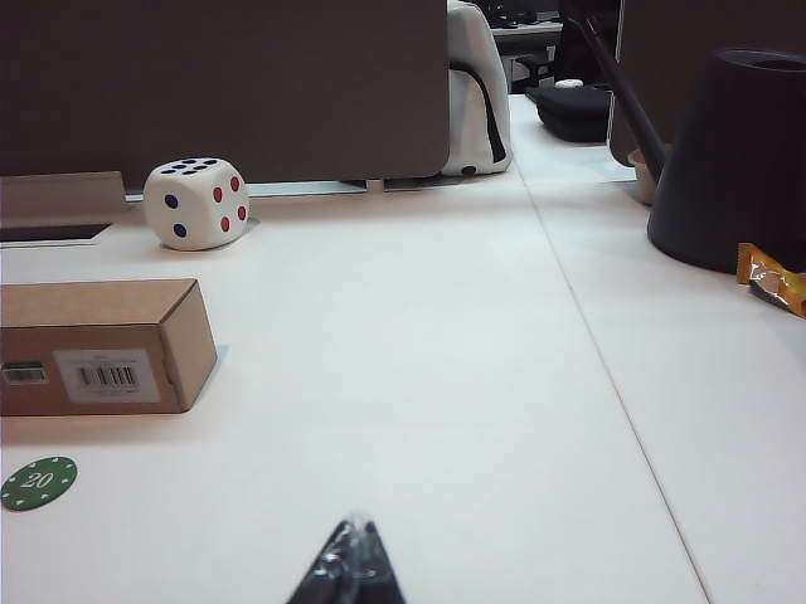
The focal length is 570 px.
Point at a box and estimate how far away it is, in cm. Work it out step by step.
Location: (102, 346)
Opposite edges: (105, 280), (109, 414)
Apparent span = √((109 − 105)² + (414 − 280)²) = 134 px
Physical span ≈ 9.0 cm
Depth = focal length × physical span / apparent span = 570 × 9.0 / 134 = 38.3 cm
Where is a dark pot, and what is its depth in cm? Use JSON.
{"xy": [731, 151], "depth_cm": 48.0}
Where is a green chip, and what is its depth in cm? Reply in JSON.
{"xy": [38, 481], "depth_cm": 32.4}
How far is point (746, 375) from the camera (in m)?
0.379
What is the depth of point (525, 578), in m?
0.258
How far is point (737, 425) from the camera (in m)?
0.338
